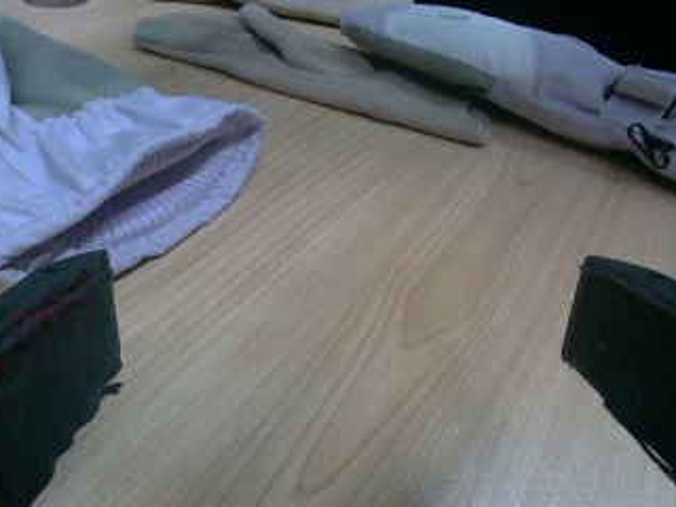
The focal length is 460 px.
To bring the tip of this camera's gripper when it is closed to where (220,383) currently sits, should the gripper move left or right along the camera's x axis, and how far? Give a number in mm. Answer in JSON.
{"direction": "left", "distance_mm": 34}

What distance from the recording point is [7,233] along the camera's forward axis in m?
0.125

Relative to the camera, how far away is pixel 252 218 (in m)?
0.191

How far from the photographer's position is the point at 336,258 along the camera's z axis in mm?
181

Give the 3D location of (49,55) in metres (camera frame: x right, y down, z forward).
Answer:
(-0.144, -0.099, 0.215)

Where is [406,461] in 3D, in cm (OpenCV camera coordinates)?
(1.8, 5.6, 12.6)

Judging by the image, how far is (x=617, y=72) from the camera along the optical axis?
0.833 ft

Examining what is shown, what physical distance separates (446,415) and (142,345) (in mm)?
95

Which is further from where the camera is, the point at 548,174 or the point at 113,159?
the point at 548,174

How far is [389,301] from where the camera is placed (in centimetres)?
16.8

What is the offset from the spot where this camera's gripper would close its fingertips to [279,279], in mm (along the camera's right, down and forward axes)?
(-21, 2, 54)

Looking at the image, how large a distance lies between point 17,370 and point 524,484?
125 mm

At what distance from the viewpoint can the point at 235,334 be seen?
5.78 inches

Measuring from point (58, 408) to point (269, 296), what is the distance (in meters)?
0.098

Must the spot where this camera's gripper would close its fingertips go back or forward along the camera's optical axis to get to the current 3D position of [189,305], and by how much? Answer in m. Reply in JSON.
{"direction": "forward", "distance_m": 0.039}

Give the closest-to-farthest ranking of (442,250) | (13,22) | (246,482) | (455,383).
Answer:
(246,482) < (455,383) < (442,250) < (13,22)

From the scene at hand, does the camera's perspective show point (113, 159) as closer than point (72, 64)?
Yes

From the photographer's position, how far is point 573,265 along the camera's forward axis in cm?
20.0

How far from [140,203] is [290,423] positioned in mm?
99

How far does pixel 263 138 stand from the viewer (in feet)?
0.786

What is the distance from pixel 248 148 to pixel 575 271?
14.9 cm

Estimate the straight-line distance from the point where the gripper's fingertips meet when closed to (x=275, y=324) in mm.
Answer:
47

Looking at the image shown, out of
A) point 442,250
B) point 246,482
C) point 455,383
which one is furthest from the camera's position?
point 442,250

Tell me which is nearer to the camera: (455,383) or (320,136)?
(455,383)

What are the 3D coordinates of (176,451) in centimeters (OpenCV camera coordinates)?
(-4.3, 5.2, 11.7)

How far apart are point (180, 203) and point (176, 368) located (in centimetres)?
7.0

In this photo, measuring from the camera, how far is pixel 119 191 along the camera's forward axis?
15.1 cm
